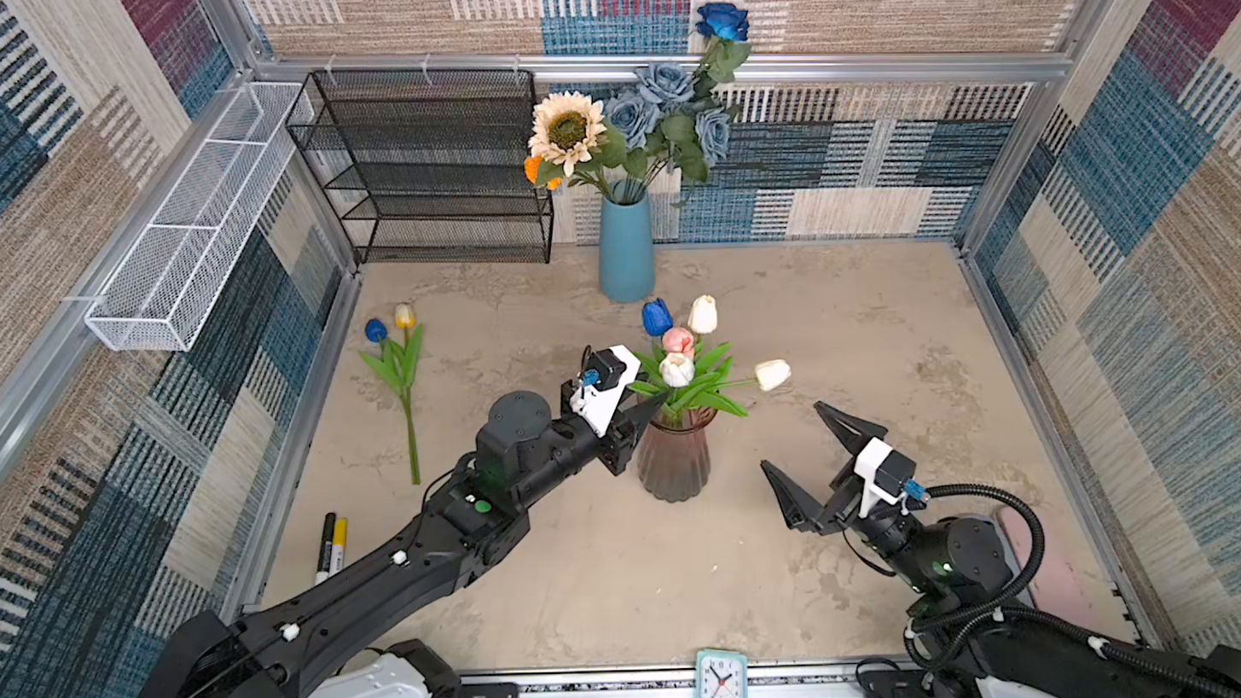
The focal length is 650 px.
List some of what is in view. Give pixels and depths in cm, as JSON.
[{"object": "small teal alarm clock", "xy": [721, 677], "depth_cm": 75.6}]
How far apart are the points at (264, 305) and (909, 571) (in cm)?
95.1
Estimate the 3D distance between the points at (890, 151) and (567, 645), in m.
0.94
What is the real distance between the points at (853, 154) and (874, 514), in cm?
69.7
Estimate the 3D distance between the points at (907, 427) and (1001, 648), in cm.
43.6
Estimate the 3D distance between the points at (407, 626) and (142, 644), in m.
0.28
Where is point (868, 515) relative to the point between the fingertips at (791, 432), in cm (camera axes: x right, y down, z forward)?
6.9, 7.7, -5.1
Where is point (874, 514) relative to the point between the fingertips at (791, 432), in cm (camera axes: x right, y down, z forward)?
7.4, 7.5, -5.2
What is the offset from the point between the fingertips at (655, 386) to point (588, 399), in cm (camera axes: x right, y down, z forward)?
-6.9, 0.0, -11.5
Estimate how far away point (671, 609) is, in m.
0.83
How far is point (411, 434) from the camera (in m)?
0.99
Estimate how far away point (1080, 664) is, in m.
0.52
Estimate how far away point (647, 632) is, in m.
0.81
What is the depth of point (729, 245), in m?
1.28
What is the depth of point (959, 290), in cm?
118.1
